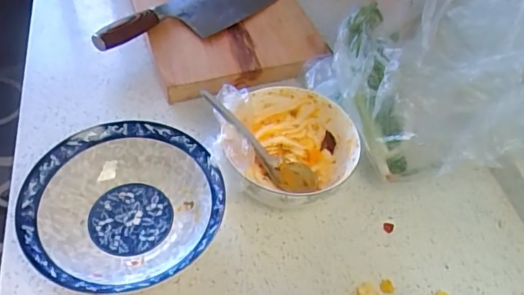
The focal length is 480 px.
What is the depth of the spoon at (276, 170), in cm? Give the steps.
Opposite edges: (202, 95), (317, 182)
Physical size across the line of sight ~ 16.6 cm
Size in the image = sqrt((317 - 202)**2 + (182 - 95)**2) = 144 px
Distance = focal length * physical size / size in the image = 480 * 16.6 / 144 = 55.3 cm
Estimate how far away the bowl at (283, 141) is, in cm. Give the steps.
Opposite edges: (216, 143), (360, 143)
Physical size across the line of sight ~ 16.6 cm
Size in the image = 360 - 216 = 144 px
Distance = focal length * physical size / size in the image = 480 * 16.6 / 144 = 55.3 cm
